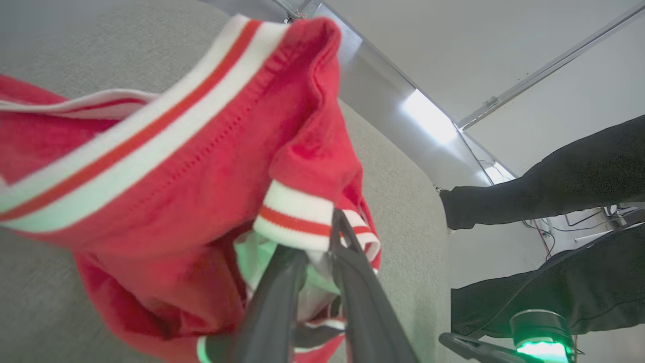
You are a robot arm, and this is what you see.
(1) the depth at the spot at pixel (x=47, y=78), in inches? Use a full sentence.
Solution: The range from the camera to the spot at pixel (x=47, y=78) is 7.1 inches.
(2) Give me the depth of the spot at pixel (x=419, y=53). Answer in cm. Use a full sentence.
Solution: From the lens, the spot at pixel (x=419, y=53) is about 127.3 centimeters away.
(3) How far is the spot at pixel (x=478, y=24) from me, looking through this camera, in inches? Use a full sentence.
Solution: The z-distance from the camera to the spot at pixel (x=478, y=24) is 43.1 inches.
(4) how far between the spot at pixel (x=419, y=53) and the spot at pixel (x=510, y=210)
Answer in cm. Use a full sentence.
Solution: The distance of the spot at pixel (x=419, y=53) from the spot at pixel (x=510, y=210) is about 91.3 centimeters.
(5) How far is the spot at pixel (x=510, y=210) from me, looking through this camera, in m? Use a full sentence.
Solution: The spot at pixel (x=510, y=210) appears at a camera distance of 0.734 meters.
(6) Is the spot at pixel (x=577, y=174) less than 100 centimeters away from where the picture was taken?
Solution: yes
